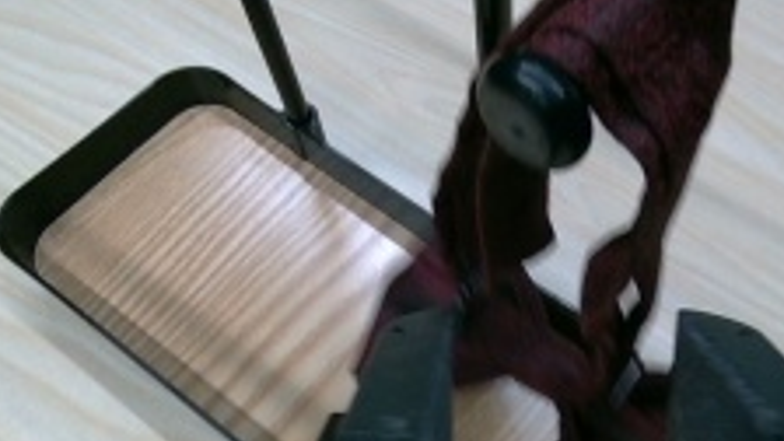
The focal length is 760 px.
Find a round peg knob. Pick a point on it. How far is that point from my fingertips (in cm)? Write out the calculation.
Where the fingertips would meet: pixel (559, 369), depth ≈ 11.2 cm
Round peg knob: pixel (537, 106), depth ≈ 7.6 cm
Ahead = object depth - fingertip depth = 7.6 - 11.2 = -3.6 cm
Right of the fingertips ≈ -0.5 cm
Down from the fingertips ≈ -2.8 cm
Total distance = √(ahead² + right² + down²) = √((-3.6)² + (-0.5)² + (-2.8)²) = 4.6 cm
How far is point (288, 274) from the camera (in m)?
0.273
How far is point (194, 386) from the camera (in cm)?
25.5
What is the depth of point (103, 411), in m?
0.258
